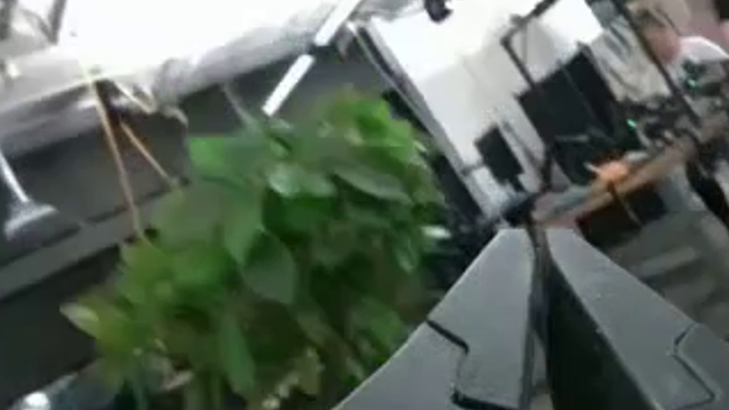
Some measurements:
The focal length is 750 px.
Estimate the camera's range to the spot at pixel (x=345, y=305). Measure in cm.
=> Close to 43.3 centimetres.
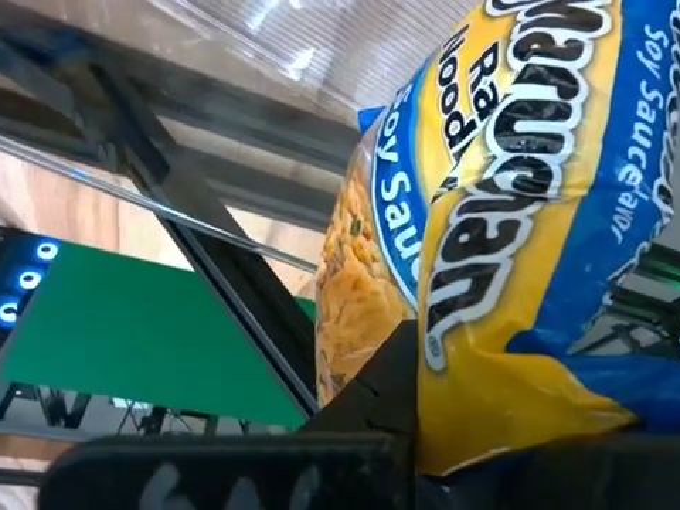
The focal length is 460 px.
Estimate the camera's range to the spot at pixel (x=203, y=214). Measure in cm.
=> Close to 19.3 centimetres.
